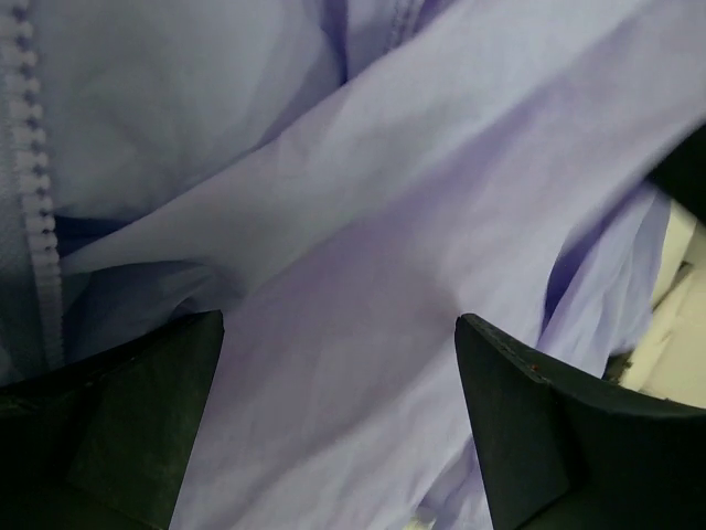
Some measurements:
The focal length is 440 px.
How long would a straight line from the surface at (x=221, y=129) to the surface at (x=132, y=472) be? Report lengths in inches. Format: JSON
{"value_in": 3.3}
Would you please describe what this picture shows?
A close-up view shows two dark gripper fingers over rumpled pale lavender fabric, with a toothed white strip at the left and a blurry cream-coloured area at the right.
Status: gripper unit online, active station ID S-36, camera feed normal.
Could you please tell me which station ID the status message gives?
S-36
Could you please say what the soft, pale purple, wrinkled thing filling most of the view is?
Folded fabric
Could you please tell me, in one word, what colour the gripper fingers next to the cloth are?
Black
